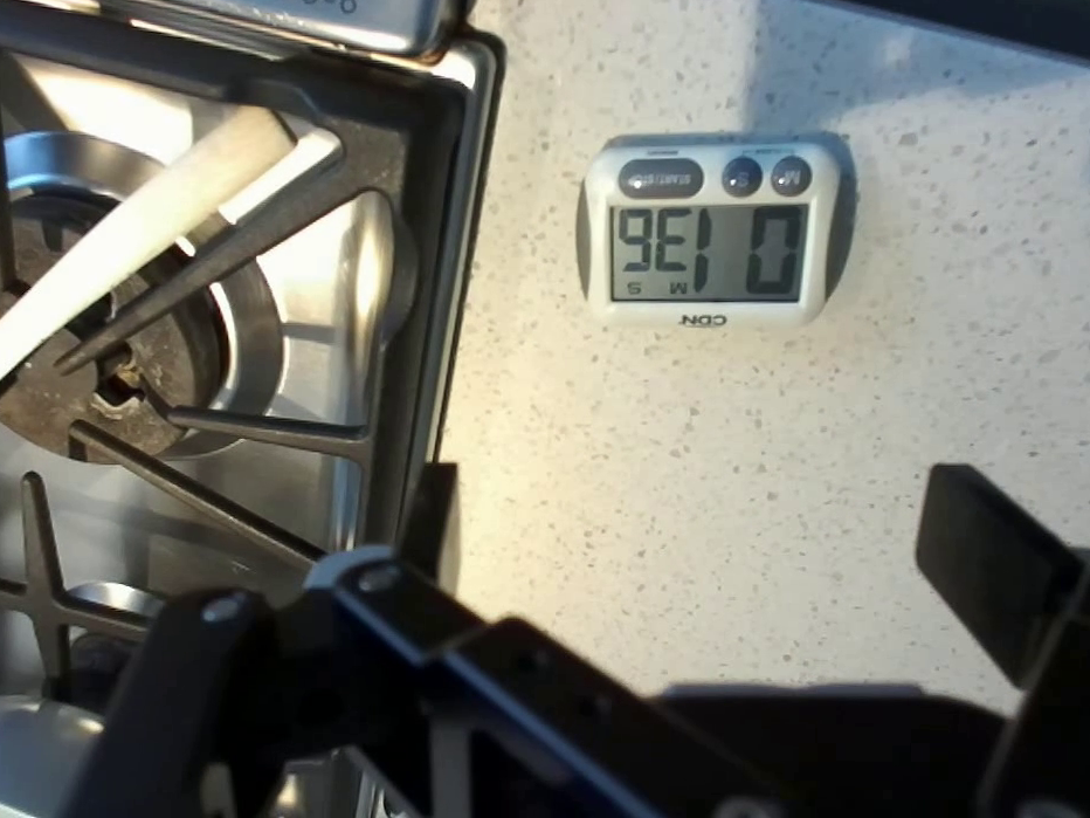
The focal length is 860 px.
Query: Scanning this image left to right, as in English, would you reach the digit display before or after the centre?
Result: after
Query: If the digit display had to be moved to sit on the centre marker, should it go right or left?
Result: left
